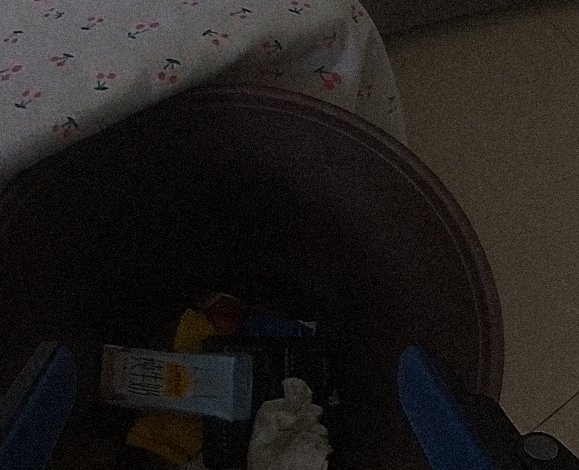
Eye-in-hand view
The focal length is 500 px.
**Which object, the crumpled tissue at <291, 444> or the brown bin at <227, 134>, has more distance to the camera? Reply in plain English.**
The crumpled tissue is farther.

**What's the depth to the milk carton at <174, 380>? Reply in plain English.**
About 342 mm.

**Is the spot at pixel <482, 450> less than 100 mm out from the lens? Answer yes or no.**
yes

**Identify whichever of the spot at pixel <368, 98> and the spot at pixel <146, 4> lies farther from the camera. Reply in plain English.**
My answer is the spot at pixel <368, 98>.

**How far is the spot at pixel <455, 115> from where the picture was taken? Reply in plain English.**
About 638 mm from the camera.

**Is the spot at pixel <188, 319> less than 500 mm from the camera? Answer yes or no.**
yes

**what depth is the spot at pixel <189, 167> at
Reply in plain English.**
It's 294 mm away.

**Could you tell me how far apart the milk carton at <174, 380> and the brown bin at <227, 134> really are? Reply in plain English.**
Around 181 mm, point to point.

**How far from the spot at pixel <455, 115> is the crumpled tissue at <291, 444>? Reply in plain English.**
About 487 mm apart.

